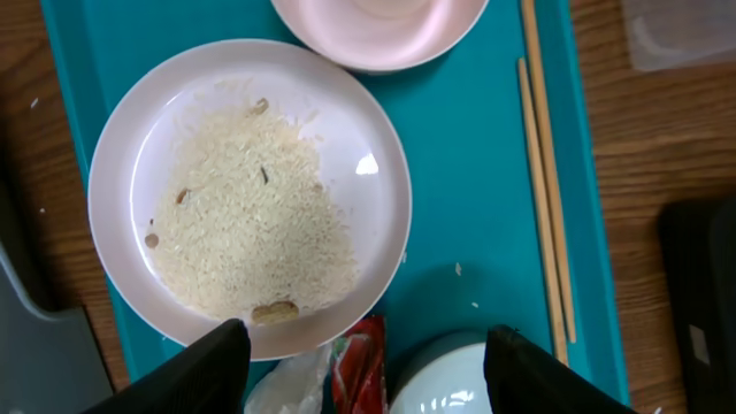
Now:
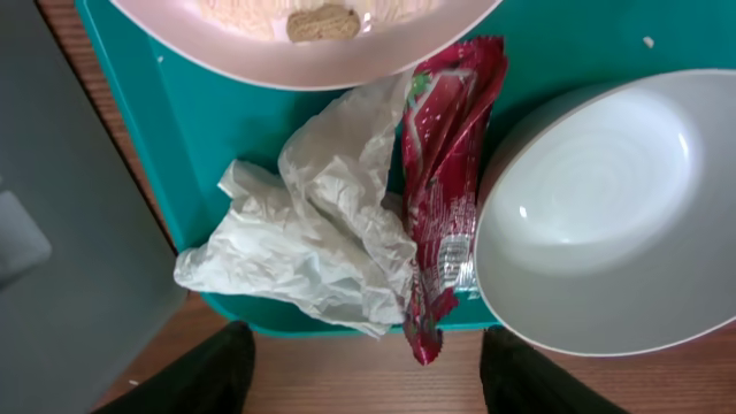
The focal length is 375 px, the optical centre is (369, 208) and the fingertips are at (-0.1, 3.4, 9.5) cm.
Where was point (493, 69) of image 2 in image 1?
[379, 336]
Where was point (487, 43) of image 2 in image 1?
[374, 319]
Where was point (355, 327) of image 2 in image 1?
out of view
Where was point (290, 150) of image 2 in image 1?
[252, 402]
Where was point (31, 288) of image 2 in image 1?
out of view
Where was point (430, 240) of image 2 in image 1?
out of view
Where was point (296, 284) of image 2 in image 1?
out of view
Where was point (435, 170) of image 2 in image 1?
[353, 406]
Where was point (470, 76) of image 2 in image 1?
[368, 339]
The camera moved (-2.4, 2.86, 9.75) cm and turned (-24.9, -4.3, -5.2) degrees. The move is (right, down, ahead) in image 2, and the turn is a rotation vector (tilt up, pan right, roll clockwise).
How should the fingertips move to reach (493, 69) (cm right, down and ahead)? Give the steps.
Same point in image 1: (379, 336)
Lens distortion: small
With the camera's turn undone = (379, 336) rotated by (24.9, 4.3, 5.2) degrees = (403, 170)
Disparity in y = 170 − 69 = 101 px
Pixels from centre = 170 − 208 = -38 px
Depth = (focal length × move down − pixels from centre × move ahead) ÷ disparity = (375 × 2.86 − (-38) × 9.75) ÷ 101 = (1072.5 − (-370.5)) ÷ 101 = 1443 ÷ 101 = 14.3 cm
Right of the camera = (x − centre x) × depth ÷ focal length = (493 − 369) × 14.3 ÷ 375 = 4.7 cm
Down from the camera = (y − centre y) × depth ÷ focal length = (69 − 208) × 14.3 ÷ 375 = -5.3 cm
From the fingertips = (right, down, depth) − fingertips = (4.7, -5.3, 14.3) − (-0.1, 3.4, 9.5) = (4.8, -8.7, 4.8) cm
Would the fingertips close on that exact spot? no
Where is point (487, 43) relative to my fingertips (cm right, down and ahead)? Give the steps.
Same point in image 1: (374, 319)
Lens distortion: small
With the camera's turn undone = (374, 319) rotated by (24.9, 4.3, 5.2) degrees = (400, 154)
Disparity in y = 154 − 43 = 111 px
Pixels from centre = 154 − 208 = -54 px
Depth = (focal length × move down − pixels from centre × move ahead) ÷ disparity = (375 × 2.86 − (-54) × 9.75) ÷ 111 = (1072.5 − (-526.5)) ÷ 111 = 1599 ÷ 111 = 14.4 cm
Right of the camera = (x − centre x) × depth ÷ focal length = (487 − 369) × 14.4 ÷ 375 = 4.5 cm
Down from the camera = (y − centre y) × depth ÷ focal length = (43 − 208) × 14.4 ÷ 375 = -6.3 cm
From the fingertips = (right, down, depth) − fingertips = (4.5, -6.3, 14.4) − (-0.1, 3.4, 9.5) = (4.6, -9.7, 4.9) cm
Would the fingertips close on that exact spot? no
